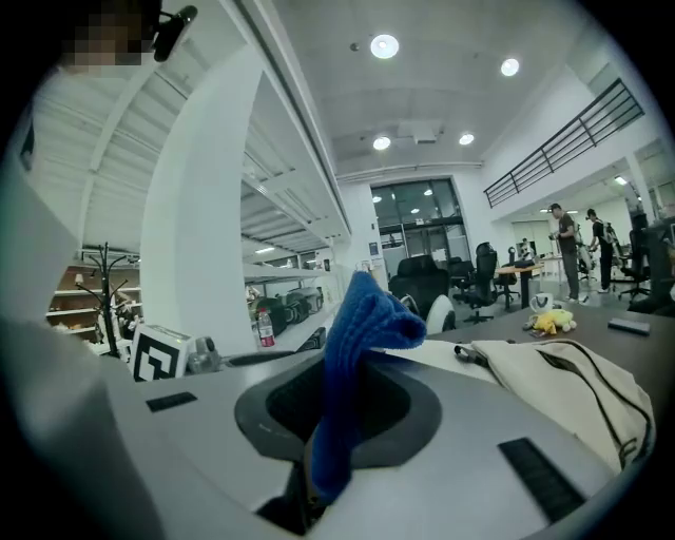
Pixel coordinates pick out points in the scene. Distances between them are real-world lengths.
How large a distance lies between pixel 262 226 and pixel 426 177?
256.50 inches

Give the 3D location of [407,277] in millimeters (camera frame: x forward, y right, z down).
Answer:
(1364, 590, 68)

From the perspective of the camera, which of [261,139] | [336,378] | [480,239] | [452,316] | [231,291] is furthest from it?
[480,239]

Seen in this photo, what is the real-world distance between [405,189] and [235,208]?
6.667m

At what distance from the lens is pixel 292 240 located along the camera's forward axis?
5.916ft

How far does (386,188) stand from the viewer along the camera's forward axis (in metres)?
5.773

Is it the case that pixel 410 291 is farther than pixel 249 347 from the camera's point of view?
Yes

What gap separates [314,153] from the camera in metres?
1.657

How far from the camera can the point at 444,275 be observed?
3.892 ft

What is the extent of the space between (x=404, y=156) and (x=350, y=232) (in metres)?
3.590

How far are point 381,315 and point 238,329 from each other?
434mm

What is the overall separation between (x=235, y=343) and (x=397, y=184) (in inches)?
272.23

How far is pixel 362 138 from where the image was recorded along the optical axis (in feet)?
14.925

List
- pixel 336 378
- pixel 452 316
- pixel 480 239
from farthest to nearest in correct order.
1. pixel 480 239
2. pixel 452 316
3. pixel 336 378

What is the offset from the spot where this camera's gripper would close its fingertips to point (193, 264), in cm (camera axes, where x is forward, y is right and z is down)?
(16.2, -31.2, -6.6)

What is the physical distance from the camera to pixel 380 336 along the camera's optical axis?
9.2cm

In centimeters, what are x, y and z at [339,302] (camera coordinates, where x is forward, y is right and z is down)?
(221.2, -3.8, 45.0)

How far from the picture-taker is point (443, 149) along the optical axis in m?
4.515

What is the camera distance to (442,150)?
4.543 m

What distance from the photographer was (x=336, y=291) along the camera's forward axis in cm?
235.6

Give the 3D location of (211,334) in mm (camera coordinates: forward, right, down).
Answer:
(283, -292, 145)

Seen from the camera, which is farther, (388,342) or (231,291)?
(231,291)

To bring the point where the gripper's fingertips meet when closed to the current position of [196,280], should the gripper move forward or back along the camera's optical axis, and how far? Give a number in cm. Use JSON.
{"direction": "forward", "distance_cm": 16.6}

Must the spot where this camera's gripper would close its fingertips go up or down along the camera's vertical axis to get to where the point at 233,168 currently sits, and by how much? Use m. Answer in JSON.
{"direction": "up", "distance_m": 0.386}

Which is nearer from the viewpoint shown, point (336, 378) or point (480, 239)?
point (336, 378)

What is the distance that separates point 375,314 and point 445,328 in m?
1.020

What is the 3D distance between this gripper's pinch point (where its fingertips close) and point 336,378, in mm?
24
